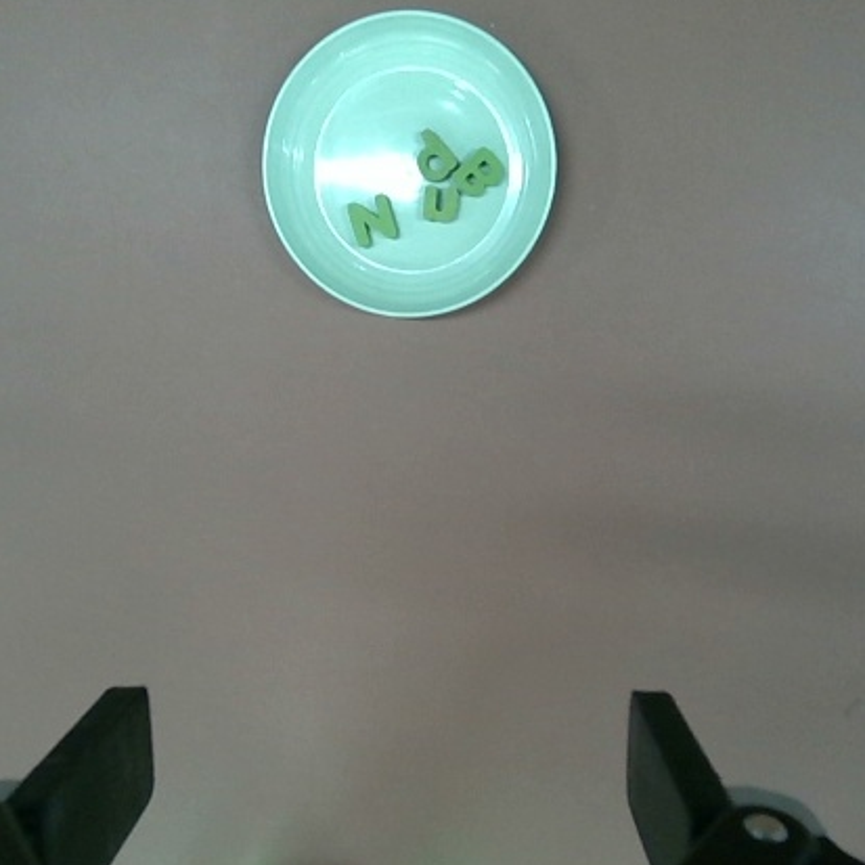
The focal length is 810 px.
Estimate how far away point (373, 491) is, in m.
0.616
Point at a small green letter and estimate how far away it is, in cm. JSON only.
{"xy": [365, 220], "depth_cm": 57.4}
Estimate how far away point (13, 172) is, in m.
0.588
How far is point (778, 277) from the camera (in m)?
0.565
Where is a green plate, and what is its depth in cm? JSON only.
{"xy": [394, 76], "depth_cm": 55.6}
